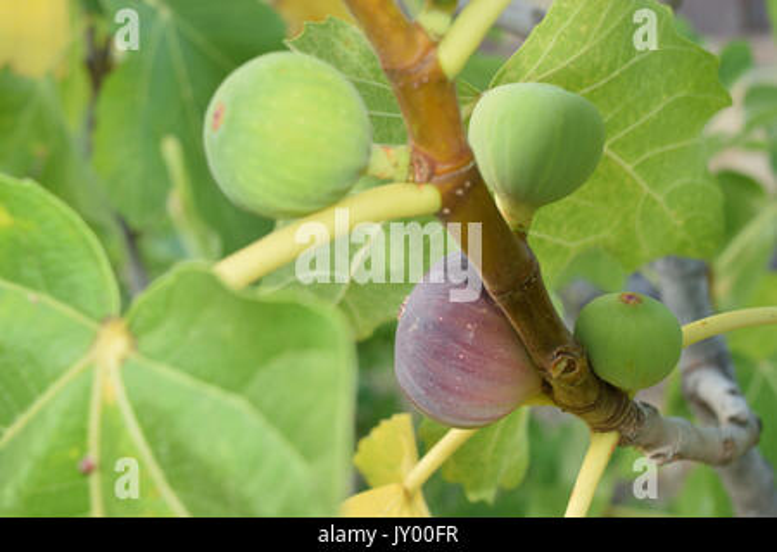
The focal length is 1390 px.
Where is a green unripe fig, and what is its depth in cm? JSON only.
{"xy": [287, 135], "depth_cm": 36.0}
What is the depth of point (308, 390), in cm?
33.3
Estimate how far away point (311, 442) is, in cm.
32.9
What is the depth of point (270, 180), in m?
0.364
